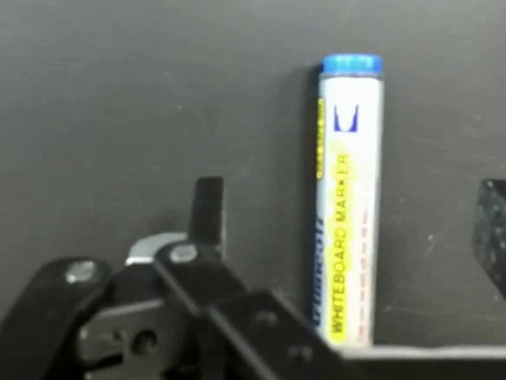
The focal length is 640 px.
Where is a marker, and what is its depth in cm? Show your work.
Location: (350, 93)
Opposite edges: (317, 199), (377, 201)
Size in the image = sqrt((377 - 317)^2 + (201 - 199)^2) = 60 px
Actual size: about 1.7 cm
Distance = focal length * actual size / size in the image = 640 * 1.7 / 60 = 18.1 cm
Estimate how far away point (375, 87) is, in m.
0.18
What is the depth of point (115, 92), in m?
0.18
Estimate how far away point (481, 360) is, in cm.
9.6
